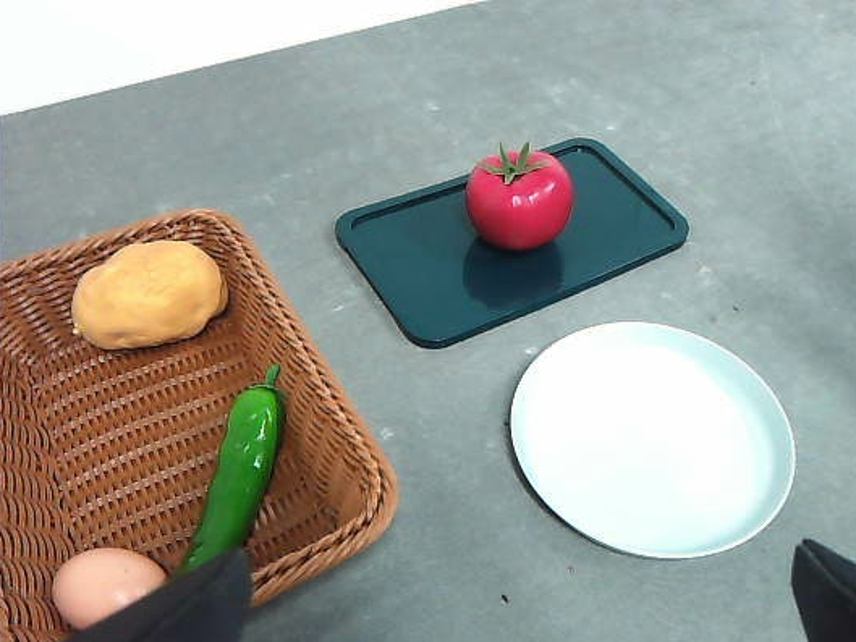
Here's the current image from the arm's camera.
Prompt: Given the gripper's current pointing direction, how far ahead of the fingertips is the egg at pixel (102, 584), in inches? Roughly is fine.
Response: 8

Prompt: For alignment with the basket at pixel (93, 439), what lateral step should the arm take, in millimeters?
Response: left 268

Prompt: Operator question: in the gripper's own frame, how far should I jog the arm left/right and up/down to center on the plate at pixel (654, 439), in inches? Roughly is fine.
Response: right 3 and down 5

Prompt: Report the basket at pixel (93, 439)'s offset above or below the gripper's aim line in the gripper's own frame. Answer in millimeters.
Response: down 118

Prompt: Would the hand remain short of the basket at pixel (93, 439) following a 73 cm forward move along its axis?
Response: No

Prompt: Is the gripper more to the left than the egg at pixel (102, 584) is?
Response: No

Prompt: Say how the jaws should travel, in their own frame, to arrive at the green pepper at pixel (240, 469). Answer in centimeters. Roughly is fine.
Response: left 16, down 12 and forward 27

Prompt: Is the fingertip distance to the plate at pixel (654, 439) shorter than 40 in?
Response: Yes

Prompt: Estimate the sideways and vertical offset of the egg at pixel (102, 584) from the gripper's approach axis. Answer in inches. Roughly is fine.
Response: left 8 and down 6

